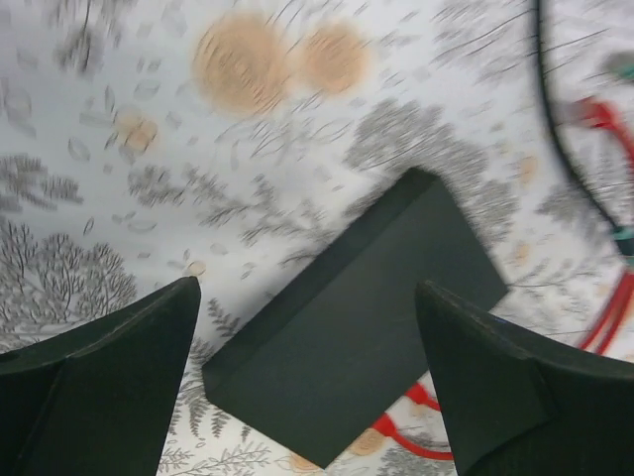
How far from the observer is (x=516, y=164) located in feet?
0.763

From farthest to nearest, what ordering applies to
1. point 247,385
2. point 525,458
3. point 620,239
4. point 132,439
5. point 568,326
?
point 568,326, point 620,239, point 247,385, point 132,439, point 525,458

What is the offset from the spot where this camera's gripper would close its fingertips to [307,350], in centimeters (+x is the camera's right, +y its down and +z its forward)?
(0.0, 3.7, 4.7)

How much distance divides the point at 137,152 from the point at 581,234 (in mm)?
294

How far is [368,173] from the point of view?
20.0 cm

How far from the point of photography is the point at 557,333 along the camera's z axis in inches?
12.22

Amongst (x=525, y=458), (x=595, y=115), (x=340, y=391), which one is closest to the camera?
(x=525, y=458)

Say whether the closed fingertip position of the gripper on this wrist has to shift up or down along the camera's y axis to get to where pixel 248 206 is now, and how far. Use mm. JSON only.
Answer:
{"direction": "up", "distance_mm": 35}

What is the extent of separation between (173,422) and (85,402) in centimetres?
15.8

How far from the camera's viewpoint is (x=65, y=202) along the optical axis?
158 millimetres

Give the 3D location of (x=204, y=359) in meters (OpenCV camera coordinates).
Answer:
(-0.056, 0.063, 0.207)

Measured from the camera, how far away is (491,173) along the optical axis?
0.750 ft

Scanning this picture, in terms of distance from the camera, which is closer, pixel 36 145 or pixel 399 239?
pixel 36 145

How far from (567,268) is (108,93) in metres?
0.311

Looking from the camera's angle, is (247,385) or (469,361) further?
(247,385)

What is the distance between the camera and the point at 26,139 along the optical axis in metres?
0.146

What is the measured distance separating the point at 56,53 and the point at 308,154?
0.348 feet

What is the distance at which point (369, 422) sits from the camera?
0.765ft

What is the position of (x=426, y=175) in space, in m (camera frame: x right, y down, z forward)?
(0.059, -0.033, 0.194)

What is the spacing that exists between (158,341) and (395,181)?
144mm

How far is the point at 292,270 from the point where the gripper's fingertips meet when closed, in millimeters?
57

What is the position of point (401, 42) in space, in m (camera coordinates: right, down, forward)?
(0.044, -0.094, 0.182)

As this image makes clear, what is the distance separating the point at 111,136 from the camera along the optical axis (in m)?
0.155

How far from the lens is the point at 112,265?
0.173m

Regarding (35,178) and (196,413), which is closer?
(35,178)

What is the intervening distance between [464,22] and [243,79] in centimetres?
11.4

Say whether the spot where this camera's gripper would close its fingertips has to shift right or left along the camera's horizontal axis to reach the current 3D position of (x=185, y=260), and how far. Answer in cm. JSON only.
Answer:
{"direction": "left", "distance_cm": 5.7}
